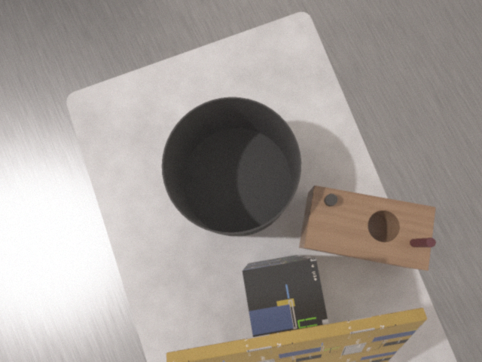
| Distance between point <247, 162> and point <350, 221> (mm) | 137 |
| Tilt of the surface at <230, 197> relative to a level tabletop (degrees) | 0 |
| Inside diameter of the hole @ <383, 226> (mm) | 31 |
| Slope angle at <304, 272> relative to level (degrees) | 0 |
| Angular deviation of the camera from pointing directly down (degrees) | 9 |
